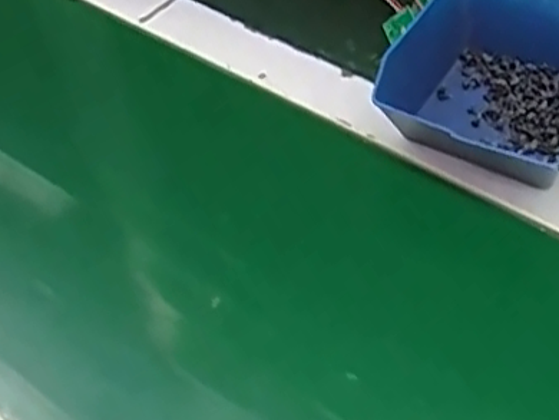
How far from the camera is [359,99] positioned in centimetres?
48.1

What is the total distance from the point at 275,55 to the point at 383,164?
11.0cm

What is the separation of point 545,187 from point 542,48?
93 millimetres

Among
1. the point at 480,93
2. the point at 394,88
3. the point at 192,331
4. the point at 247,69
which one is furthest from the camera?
the point at 192,331

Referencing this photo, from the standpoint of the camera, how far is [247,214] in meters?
0.55

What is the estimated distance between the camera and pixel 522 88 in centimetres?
45.9

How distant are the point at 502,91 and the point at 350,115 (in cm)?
8.8

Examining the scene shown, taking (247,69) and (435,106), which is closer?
(435,106)

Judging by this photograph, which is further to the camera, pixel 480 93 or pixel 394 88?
pixel 480 93

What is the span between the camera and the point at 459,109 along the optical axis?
1.508 ft

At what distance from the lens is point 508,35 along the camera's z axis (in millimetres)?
474

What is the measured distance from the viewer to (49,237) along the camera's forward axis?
1085mm

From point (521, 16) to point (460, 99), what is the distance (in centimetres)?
5.9

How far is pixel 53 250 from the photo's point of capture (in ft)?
3.51

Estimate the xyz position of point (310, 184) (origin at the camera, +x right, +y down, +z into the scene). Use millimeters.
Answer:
(19, -16, 493)

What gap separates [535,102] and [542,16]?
1.98 inches

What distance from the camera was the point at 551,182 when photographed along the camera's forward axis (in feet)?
1.38

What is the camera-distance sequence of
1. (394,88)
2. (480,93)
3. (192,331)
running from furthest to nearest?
(192,331), (480,93), (394,88)

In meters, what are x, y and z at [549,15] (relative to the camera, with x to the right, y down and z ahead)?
(0.152, -0.110, 0.453)

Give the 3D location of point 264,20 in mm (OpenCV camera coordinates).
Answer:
(-10, -131, 569)

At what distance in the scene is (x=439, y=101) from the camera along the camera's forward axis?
0.47 meters

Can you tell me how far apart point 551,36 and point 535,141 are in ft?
0.22

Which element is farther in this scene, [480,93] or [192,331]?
[192,331]
